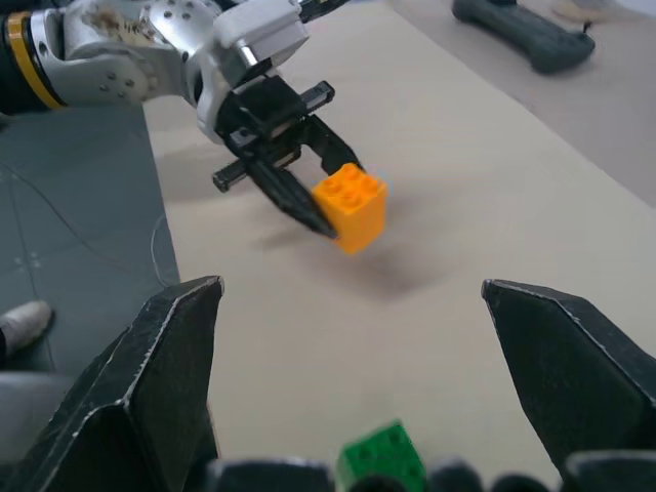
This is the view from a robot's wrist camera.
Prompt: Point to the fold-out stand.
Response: No fold-out stand in view, so I can't say.

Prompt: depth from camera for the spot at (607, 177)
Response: Close to 14 inches.

